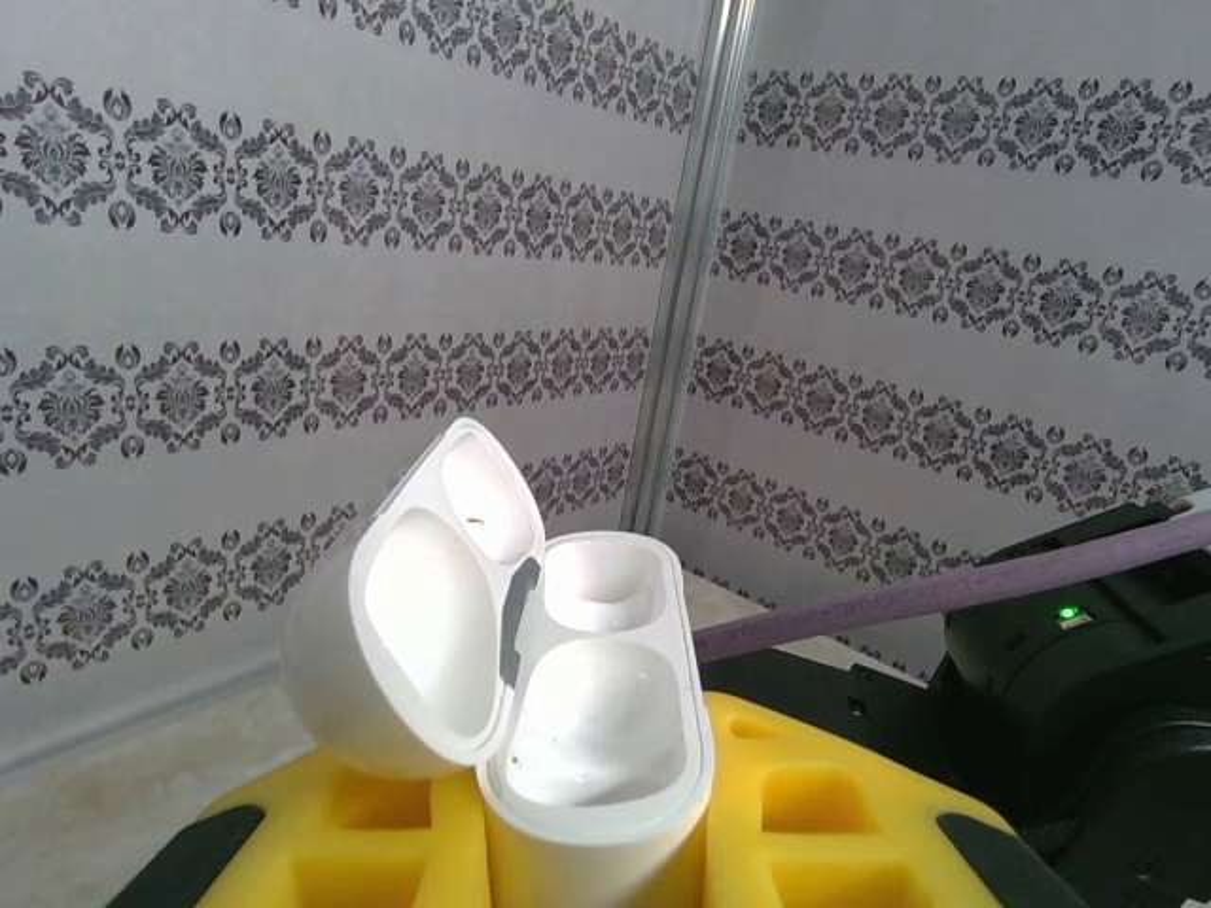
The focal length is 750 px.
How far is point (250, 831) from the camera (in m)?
0.06
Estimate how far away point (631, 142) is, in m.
0.71
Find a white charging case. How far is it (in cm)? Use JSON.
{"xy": [456, 642], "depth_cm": 7.1}
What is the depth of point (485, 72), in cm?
55.6
